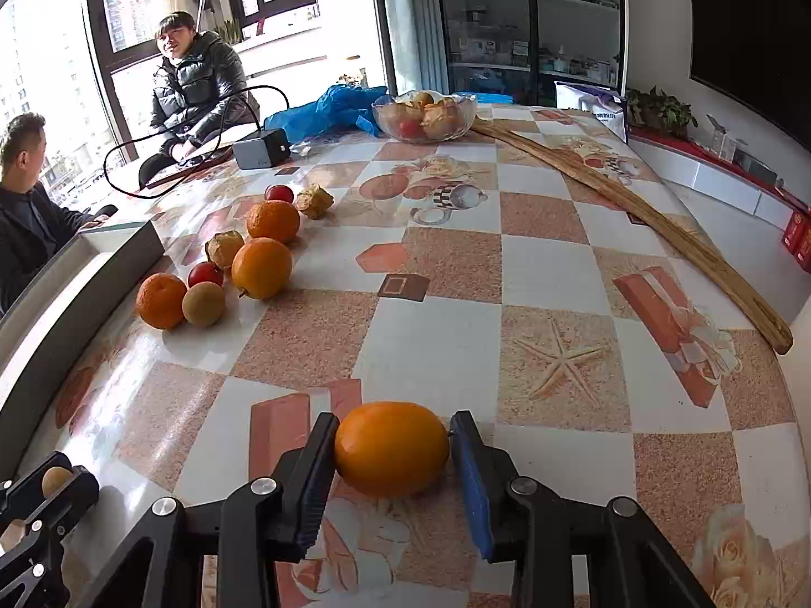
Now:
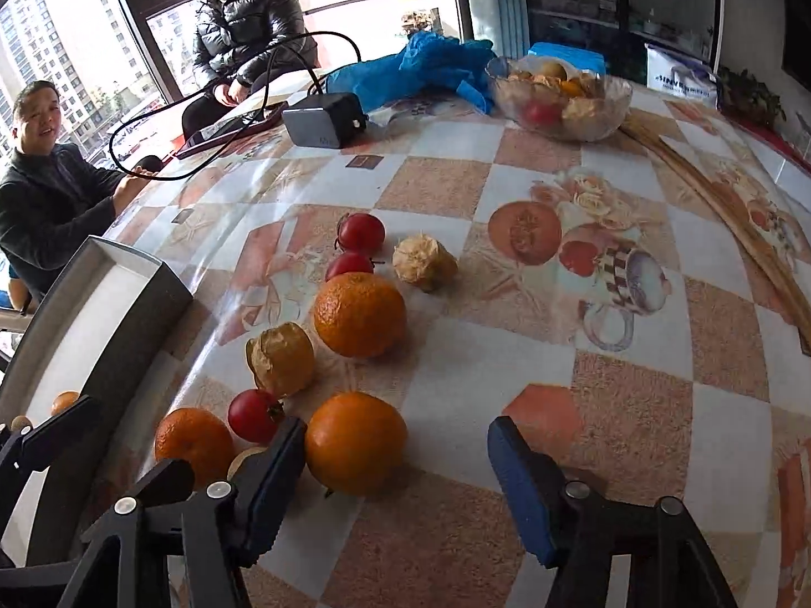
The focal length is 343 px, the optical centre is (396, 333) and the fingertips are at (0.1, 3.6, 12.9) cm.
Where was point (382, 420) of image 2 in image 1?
[276, 245]
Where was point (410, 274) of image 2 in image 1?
[304, 204]
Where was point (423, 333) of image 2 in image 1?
[311, 235]
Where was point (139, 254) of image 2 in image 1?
[126, 227]
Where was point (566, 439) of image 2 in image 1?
[397, 263]
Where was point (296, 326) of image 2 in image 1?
[236, 232]
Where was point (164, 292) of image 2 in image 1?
[146, 242]
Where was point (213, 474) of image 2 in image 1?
[173, 305]
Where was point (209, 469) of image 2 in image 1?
[172, 300]
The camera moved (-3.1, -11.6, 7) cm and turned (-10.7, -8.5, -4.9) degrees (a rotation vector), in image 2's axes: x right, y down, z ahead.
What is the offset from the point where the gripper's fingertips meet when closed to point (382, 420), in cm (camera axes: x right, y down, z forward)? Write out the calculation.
In image 1: (276, 245)
Lens distortion: small
Corrected for the turn = (276, 245) rotated by (10.7, 8.5, 4.9) degrees = (335, 169)
Shift in y = 169 - 420 = -251 px
Pixels from centre = 169 - 333 = -164 px
Depth = (focal length * move down - pixels from centre * move ahead) / shift = (343 * (-11.6) - (-164) * 7) / (-251) = (-3978.8 - (-1148)) / (-251) = -2830.8 / (-251) = 11.3 cm
Right of the camera = (x - centre x) * depth / focal length = (382 - 396) * 11.3 / 343 = -0.5 cm
Down from the camera = (y - centre y) * depth / focal length = (420 - 333) * 11.3 / 343 = 2.9 cm
From the fingertips = (right, down, depth) - fingertips = (-0.5, 2.9, 11.3) - (0.1, 3.6, 12.9) = (-0.6, -0.7, -1.6) cm
Between the fingers? maybe
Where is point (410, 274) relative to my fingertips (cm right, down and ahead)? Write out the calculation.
In image 1: (304, 204)
Lens distortion: too large to triangulate
Depth: about 15.0 cm
Right of the camera = (x - centre x) * depth / focal length = (410 - 396) * 15.0 / 343 = 0.6 cm
Down from the camera = (y - centre y) * depth / focal length = (274 - 333) * 15.0 / 343 = -2.6 cm
From the fingertips = (right, down, depth) - fingertips = (0.6, -2.6, 15.0) - (0.1, 3.6, 12.9) = (0.5, -6.2, 2.1) cm
Between the fingers? no
